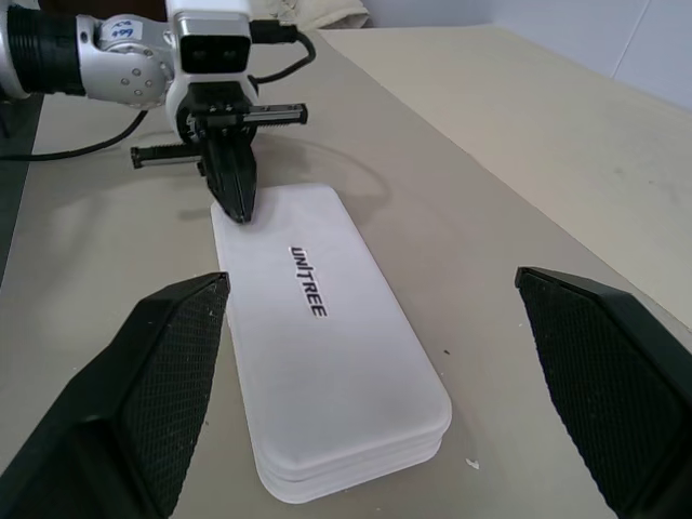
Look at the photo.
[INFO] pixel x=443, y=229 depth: 340 mm
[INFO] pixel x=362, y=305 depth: 249 mm
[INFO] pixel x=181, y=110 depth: 281 mm
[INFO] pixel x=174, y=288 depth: 88 mm
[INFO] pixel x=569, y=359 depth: 80 mm
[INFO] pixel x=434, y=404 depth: 206 mm
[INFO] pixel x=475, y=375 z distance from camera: 242 mm
